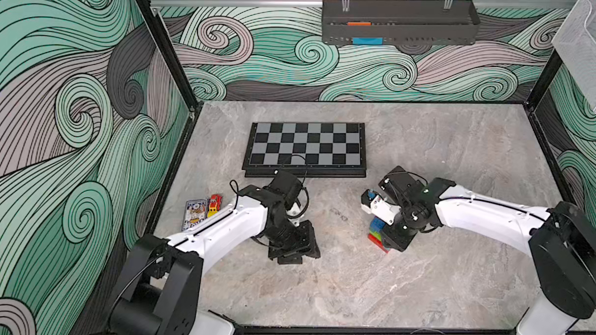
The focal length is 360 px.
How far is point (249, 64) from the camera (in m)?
1.159
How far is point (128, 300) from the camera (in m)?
0.438
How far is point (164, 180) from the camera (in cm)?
109.3
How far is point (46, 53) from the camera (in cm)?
67.1
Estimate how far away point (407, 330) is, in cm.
78.8
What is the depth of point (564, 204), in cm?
49.9
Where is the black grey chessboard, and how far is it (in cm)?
(320, 149), 106.1 cm
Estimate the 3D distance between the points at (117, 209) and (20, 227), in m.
0.261
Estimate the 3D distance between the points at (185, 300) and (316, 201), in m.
0.567
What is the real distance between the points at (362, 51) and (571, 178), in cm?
73.5
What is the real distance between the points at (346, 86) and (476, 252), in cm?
64.8
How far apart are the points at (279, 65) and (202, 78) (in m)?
0.273
